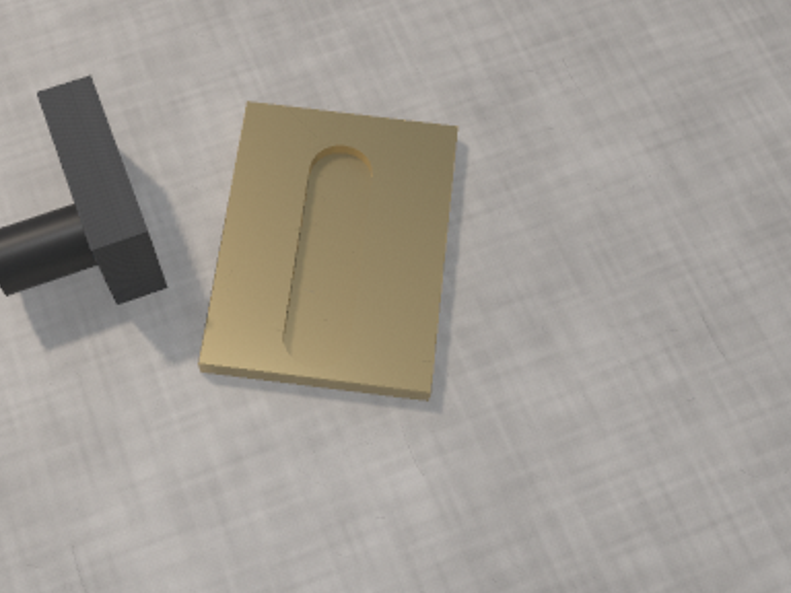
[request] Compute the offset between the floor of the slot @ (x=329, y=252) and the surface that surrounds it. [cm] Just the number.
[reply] 0.7
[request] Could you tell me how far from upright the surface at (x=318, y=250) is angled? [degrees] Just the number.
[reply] 90
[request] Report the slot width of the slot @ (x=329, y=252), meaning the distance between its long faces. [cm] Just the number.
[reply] 3.1
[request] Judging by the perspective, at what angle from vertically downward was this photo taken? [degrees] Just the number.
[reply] 24
